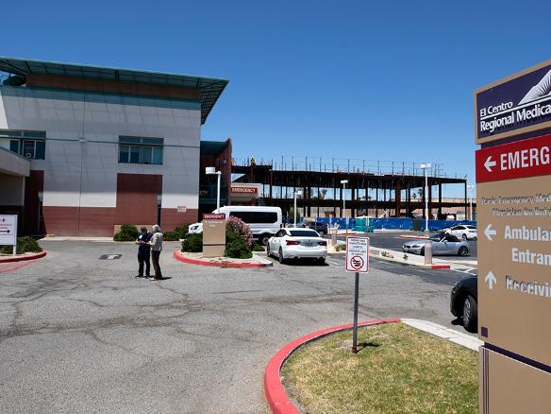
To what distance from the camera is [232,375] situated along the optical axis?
218 inches

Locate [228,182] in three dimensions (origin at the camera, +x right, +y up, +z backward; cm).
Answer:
(-471, 244, -4498)

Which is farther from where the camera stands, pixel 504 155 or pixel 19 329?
pixel 19 329

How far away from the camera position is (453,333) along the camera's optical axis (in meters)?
7.01

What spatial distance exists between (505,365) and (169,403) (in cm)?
339

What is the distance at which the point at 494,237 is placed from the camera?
9.85 ft

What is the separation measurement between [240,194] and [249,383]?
4542 cm

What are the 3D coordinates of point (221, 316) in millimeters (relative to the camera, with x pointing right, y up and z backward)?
(-1076, -2178, -8851)

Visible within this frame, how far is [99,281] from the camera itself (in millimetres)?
13446

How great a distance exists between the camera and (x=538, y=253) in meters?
2.63

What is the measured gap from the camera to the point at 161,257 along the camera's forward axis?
20.6 m

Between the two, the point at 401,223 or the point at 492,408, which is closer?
the point at 492,408

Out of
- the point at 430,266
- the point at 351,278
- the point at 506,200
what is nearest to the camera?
the point at 506,200

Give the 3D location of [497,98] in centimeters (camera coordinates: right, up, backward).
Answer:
(161, 78, -310)

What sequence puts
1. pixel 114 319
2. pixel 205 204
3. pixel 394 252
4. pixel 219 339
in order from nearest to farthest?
pixel 219 339
pixel 114 319
pixel 394 252
pixel 205 204

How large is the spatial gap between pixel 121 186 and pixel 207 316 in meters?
30.3

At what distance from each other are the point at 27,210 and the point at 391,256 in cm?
2834

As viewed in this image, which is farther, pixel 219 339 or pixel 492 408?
pixel 219 339

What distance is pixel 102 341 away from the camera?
7.00 meters

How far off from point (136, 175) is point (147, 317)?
30.0 m

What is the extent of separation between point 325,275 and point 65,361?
33.7 feet

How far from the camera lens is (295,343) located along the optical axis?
21.6 feet

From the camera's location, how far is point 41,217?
117ft
